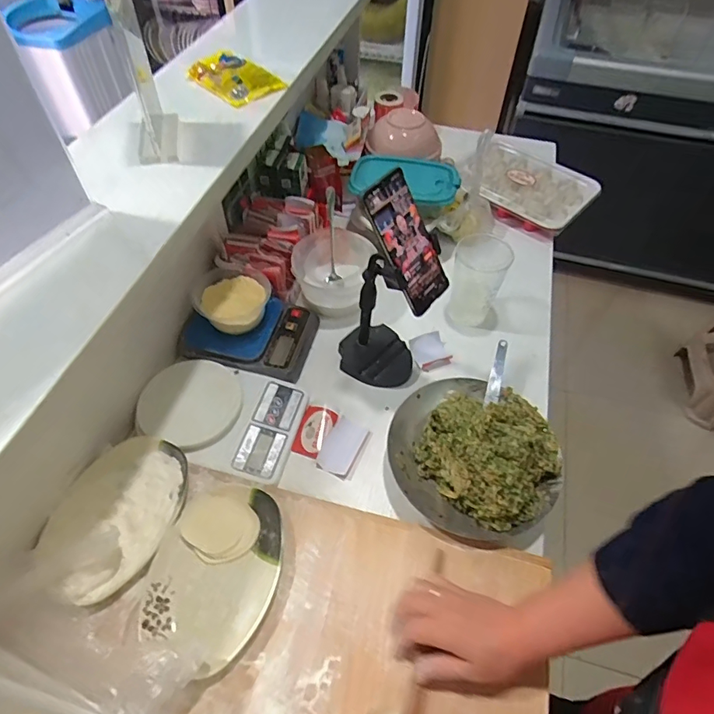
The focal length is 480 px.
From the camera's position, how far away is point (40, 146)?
0.45 m

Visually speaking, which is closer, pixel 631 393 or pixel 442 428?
pixel 442 428

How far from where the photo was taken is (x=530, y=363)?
0.76 meters

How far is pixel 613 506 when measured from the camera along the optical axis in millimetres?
1661

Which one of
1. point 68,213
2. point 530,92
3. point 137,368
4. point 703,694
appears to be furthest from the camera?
point 530,92

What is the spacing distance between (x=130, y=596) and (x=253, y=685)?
6.55 inches

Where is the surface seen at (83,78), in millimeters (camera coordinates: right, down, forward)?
(-1067, -1085, 1855)

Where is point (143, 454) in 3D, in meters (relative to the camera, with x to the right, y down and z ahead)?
(-0.280, 0.128, 0.624)

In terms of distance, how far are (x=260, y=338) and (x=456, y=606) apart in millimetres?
451

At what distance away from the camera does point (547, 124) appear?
1.66 metres

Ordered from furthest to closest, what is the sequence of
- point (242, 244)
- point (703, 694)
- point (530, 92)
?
point (530, 92) → point (242, 244) → point (703, 694)

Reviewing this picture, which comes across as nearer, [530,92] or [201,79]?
[201,79]

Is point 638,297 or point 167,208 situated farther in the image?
point 638,297

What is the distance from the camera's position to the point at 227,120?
2.159 feet

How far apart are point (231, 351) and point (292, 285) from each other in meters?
0.17

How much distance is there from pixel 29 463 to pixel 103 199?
1.071 ft

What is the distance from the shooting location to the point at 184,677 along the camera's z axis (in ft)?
1.43

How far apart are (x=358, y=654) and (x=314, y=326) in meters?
0.48

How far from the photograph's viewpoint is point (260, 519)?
1.887 ft

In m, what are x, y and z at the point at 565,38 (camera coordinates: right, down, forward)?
(0.676, -1.031, 1.539)

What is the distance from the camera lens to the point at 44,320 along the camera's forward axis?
44.8 centimetres

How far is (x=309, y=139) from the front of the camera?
1.01 meters

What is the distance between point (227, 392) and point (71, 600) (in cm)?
29.5
